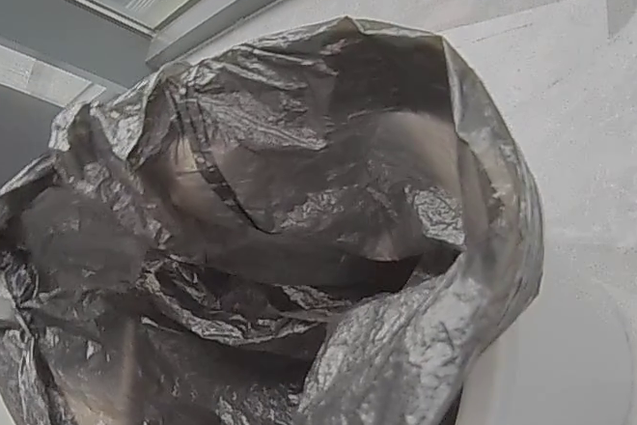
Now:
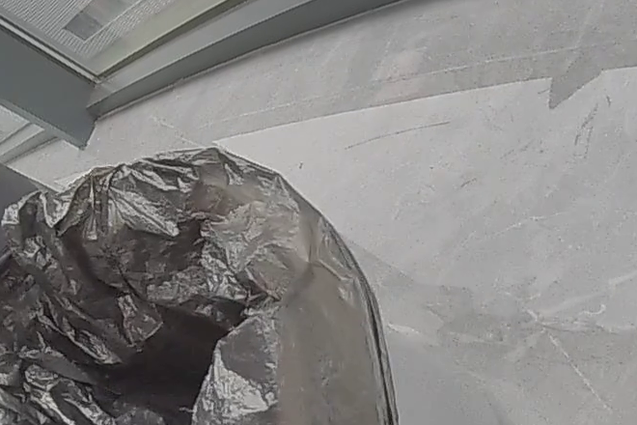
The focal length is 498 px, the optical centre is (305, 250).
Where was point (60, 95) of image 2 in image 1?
[118, 51]
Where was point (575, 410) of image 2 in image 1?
out of view
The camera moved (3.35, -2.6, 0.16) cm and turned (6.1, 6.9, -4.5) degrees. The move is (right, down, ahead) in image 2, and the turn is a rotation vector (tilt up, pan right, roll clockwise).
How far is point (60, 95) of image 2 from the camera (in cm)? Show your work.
Same point in image 1: (118, 51)
Lens distortion: too large to triangulate
Depth by eye ≈ 105.2 cm
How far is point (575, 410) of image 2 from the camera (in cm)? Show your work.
Same point in image 1: out of view, so can't triangulate
Depth by eye ≈ 28.3 cm
